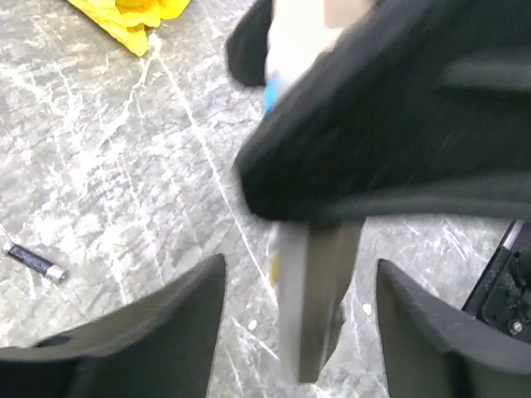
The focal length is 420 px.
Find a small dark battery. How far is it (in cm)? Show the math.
Position in the image: (12, 250)
Endpoints: (4, 245), (65, 278)
Span in the image = sqrt((65 - 4)^2 + (278 - 245)^2) = 69 px
Real span ≈ 4.6 cm
Distance = focal length * real span / span in the image = 420 * 4.6 / 69 = 28.0 cm
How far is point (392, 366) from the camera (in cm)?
11.8
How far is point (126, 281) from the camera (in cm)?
30.9
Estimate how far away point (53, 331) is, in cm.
27.4
